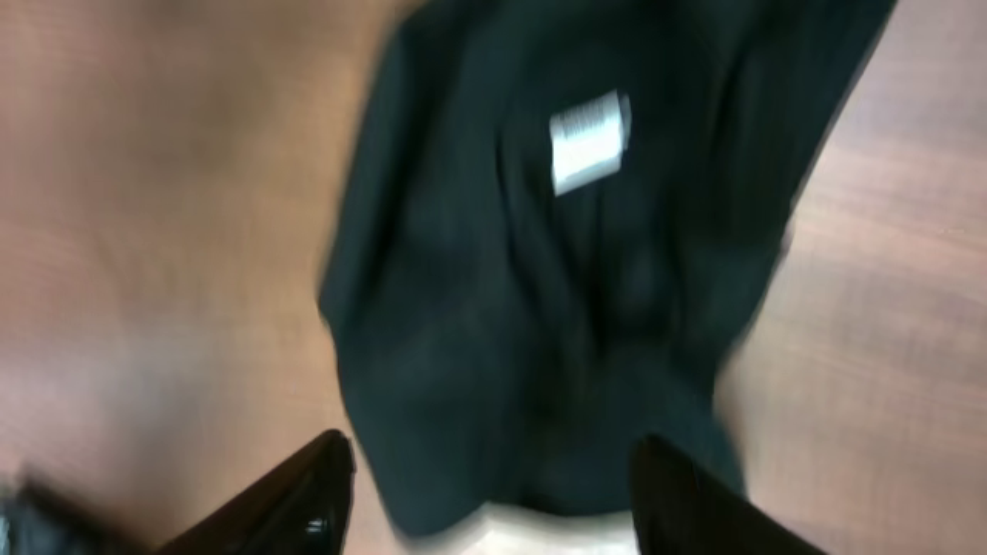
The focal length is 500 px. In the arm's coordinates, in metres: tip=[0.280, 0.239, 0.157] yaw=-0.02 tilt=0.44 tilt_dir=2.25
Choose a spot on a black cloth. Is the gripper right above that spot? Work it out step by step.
Black cloth: at (540, 313)
Going straight down, the gripper lands at: (583, 318)
Offset right in the image ≈ -0.022 m
Offset up in the image ≈ 0.002 m
Image right, in the arm's axes = (cos(yaw), sin(yaw)) = (cos(-0.02), sin(-0.02)) = (1.000, -0.020)
Image up, in the arm's axes = (-sin(yaw), cos(yaw)) = (0.020, 1.000)
Move = offset right · image right + offset up · image up = -0.022 · (1.000, -0.020) + 0.002 · (0.020, 1.000) = (-0.022, 0.002) m
Goal = tip + move = (0.280, 0.239) + (-0.022, 0.002) = (0.258, 0.241) m
Length of the move = √((-0.022)² + 0.002²) = 0.022 m
Lined up (within 0.02 m)? 0.022 ≥ 0.02, so no
